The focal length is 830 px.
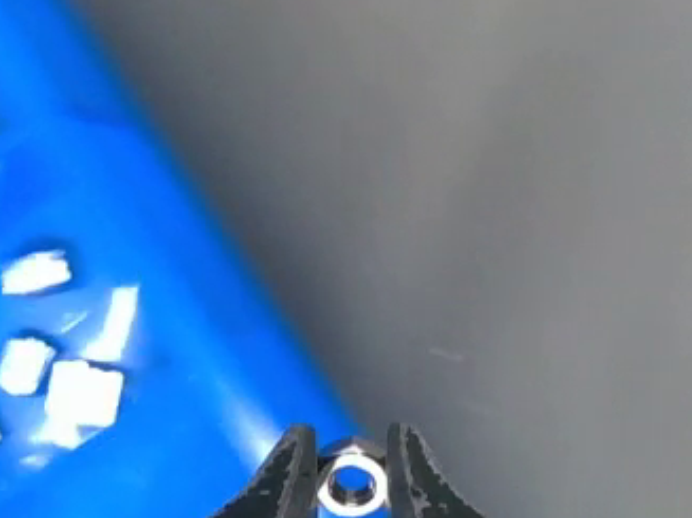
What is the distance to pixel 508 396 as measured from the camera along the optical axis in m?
0.283

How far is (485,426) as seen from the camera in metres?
0.285

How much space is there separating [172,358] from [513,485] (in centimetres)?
12.9

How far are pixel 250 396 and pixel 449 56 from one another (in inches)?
5.41

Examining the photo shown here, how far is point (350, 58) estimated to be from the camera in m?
0.287

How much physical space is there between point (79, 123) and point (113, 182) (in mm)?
21

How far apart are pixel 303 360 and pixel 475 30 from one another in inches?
4.89

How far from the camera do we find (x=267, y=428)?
21.1 centimetres

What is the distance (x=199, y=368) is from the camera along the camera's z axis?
211mm

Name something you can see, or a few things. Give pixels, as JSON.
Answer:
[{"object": "small silver nut", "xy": [352, 487]}]

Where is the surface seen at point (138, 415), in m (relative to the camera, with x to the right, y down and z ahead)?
(-0.075, 0.057, 0.300)

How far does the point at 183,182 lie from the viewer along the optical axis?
0.955 ft

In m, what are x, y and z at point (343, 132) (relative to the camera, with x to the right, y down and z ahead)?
(0.000, -0.043, 0.288)

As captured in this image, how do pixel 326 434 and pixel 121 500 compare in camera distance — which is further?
pixel 121 500

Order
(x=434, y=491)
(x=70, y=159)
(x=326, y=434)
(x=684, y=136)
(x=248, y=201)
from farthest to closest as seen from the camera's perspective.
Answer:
(x=248, y=201)
(x=684, y=136)
(x=326, y=434)
(x=70, y=159)
(x=434, y=491)

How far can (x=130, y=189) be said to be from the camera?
0.231m

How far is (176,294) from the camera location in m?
0.212

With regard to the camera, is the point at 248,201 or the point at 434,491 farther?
the point at 248,201
